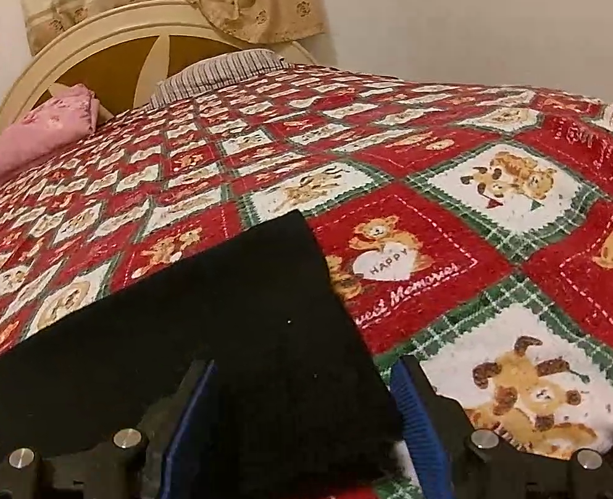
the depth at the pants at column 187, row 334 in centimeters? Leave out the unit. 14.2
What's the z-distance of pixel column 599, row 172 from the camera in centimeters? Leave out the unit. 16.7
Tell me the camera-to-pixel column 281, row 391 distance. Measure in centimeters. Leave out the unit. 11.7
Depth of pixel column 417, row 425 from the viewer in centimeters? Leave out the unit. 8.5
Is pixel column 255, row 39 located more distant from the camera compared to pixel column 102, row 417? Yep.
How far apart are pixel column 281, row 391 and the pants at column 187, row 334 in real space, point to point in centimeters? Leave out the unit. 4.8
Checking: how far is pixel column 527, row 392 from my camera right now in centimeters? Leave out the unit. 10.0
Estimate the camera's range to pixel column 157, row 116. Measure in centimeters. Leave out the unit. 115.1
